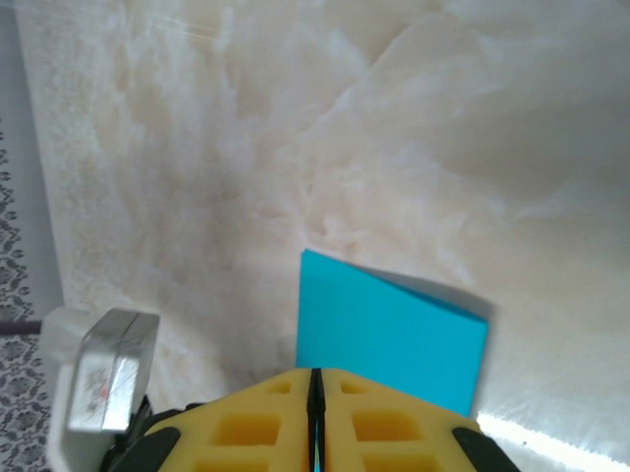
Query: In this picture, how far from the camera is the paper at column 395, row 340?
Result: ~16.1 cm
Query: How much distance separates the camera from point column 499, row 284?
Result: ~12.8 cm
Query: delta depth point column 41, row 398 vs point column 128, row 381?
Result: ~46.5 cm
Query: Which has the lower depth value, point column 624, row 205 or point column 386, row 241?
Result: Point column 624, row 205
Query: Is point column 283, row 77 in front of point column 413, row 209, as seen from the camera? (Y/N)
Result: N
